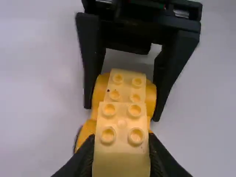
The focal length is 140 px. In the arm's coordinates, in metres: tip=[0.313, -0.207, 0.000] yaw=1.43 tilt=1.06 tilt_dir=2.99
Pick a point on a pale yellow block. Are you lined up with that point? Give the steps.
Pale yellow block: pixel (122, 162)
Spot straight below the gripper: (121, 142)
Gap right in the picture ≈ 0.000 m
Gap up in the picture ≈ -0.014 m
Picture right, in the arm's axes = (cos(yaw), sin(yaw)) = (cos(1.43), sin(1.43)) = (0.140, 0.990)
Picture up, in the arm's axes = (-sin(yaw), cos(yaw)) = (-0.990, 0.140)
Move = gap right × picture right + gap up × picture up = 0.000 × (0.140, 0.990) + (-0.014) × (-0.990, 0.140) = (0.014, -0.002) m
New position = tip + move = (0.313, -0.207) + (0.014, -0.002) = (0.327, -0.209) m
Length of the move = √(0.014² + (-0.002)²) = 0.014 m
Lined up (within 0.02 m)? 0.014 < 0.02, so yes
